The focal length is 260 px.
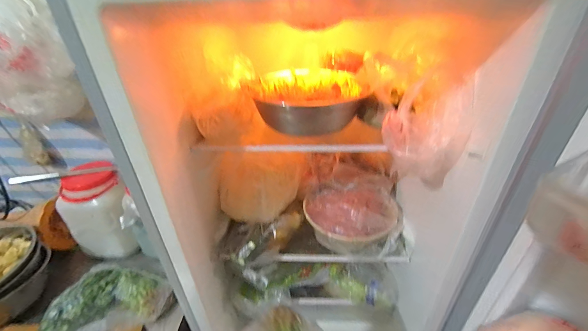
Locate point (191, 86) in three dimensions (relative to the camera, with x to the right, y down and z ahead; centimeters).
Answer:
(-16.4, -12.6, 41.9)

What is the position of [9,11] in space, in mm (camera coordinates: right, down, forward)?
(-629, -340, 579)

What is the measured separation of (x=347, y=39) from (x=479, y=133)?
0.426 m

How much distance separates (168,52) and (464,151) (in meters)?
0.417

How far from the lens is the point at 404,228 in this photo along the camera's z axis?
545 millimetres

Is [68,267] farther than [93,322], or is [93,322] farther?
[68,267]

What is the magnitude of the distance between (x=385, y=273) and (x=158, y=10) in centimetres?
65.1

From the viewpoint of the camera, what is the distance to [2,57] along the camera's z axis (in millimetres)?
598

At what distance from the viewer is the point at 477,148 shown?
12.64 inches

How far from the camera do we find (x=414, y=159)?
33.6 cm

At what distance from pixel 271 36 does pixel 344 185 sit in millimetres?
390

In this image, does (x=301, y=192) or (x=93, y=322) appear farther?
(x=93, y=322)

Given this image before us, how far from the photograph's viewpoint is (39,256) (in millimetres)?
773

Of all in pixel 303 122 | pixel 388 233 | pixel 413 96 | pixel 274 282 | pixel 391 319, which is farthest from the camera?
pixel 391 319

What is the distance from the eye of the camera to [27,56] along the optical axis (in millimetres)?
603

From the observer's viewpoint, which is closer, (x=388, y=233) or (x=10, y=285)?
(x=388, y=233)

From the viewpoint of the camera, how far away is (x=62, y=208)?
0.818 metres

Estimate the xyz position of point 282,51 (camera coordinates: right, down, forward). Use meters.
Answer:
(-0.029, -0.281, 0.646)

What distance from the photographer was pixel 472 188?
33.1 centimetres

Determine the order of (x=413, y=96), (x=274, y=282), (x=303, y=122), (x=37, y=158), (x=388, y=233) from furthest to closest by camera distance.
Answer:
1. (x=37, y=158)
2. (x=274, y=282)
3. (x=388, y=233)
4. (x=303, y=122)
5. (x=413, y=96)

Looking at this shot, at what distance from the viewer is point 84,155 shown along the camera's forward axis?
38.24 inches

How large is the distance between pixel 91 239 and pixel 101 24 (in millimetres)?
877

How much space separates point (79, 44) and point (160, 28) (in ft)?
0.326
